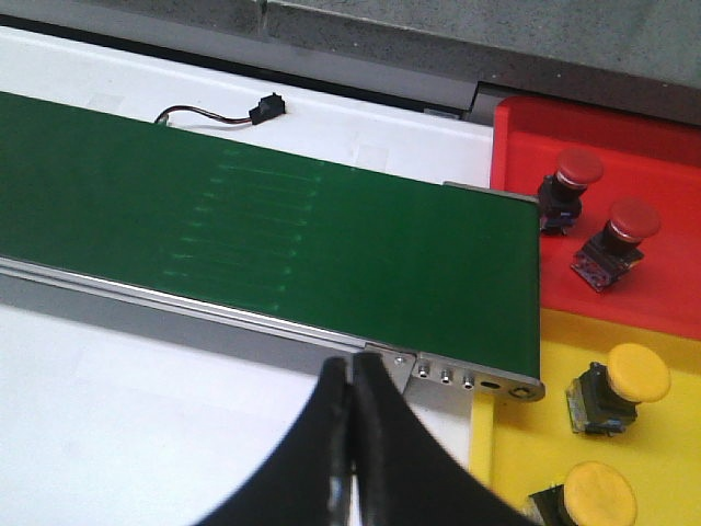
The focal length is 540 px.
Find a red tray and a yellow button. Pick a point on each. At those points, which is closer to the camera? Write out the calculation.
Red tray: pixel (651, 158), depth ~ 56.2 cm
Yellow button: pixel (599, 499), depth ~ 28.6 cm
Depths: 28.6 < 56.2
Answer: yellow button
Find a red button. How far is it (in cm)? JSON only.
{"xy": [633, 218], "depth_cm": 40.6}
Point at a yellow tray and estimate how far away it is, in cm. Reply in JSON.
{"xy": [524, 449], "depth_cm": 37.6}
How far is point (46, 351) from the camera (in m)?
0.40
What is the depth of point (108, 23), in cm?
59.3
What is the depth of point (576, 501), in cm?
28.5
